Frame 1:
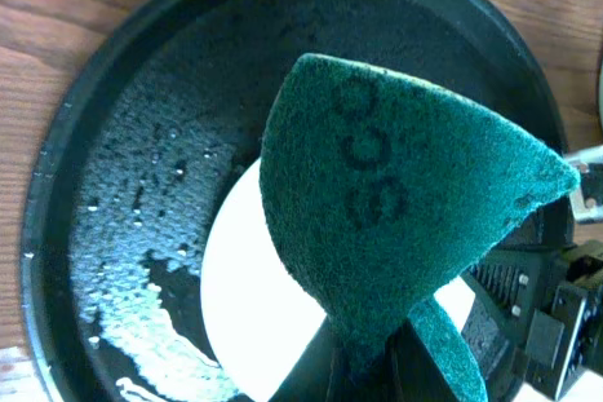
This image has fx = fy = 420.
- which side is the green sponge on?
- right
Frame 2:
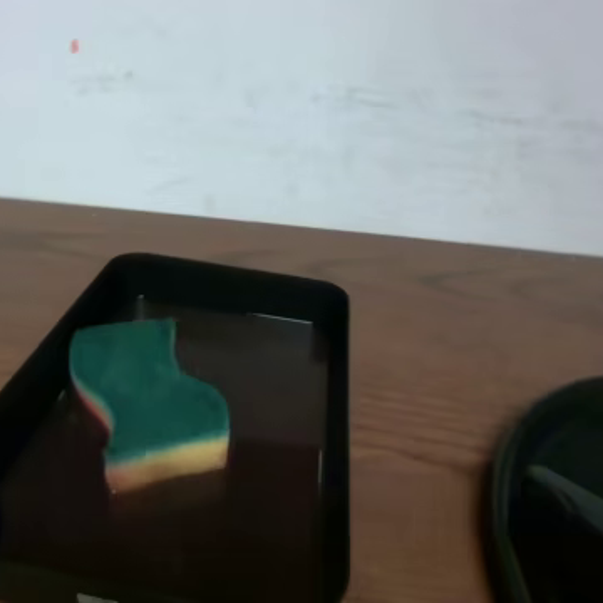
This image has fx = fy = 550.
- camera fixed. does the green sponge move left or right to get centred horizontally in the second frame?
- right
